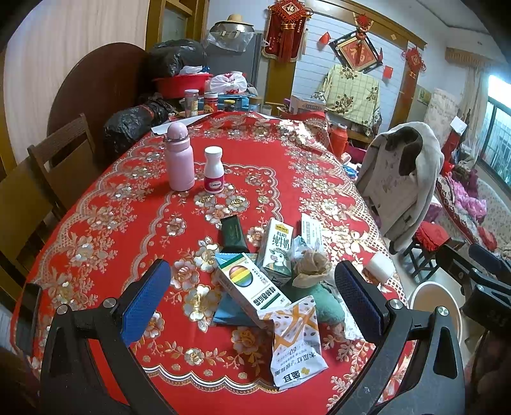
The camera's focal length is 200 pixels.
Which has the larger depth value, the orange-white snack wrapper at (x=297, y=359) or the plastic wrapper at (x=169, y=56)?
the plastic wrapper
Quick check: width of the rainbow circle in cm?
3.3 cm
